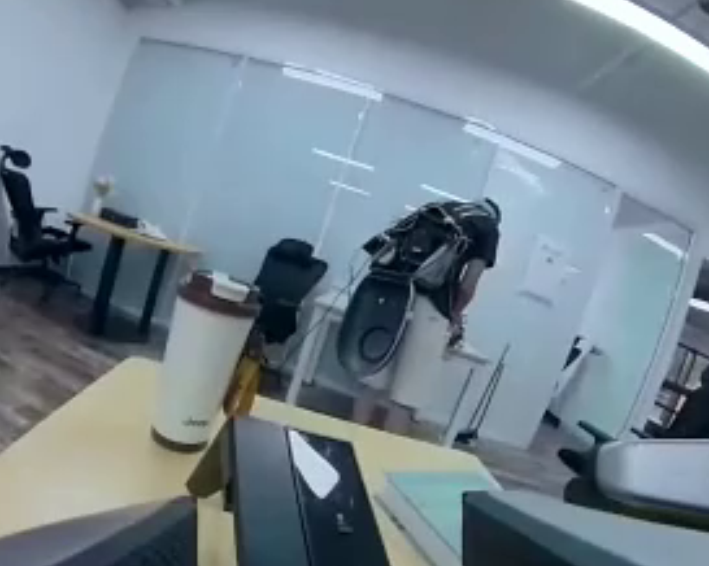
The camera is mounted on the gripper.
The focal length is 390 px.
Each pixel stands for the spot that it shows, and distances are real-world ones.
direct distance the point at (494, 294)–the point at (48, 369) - 3.02 m
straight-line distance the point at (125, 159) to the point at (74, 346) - 1.80 m
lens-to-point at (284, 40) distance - 2.99 m
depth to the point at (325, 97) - 3.00 m
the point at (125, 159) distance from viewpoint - 2.99 m
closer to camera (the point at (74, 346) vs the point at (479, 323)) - The point at (74, 346)
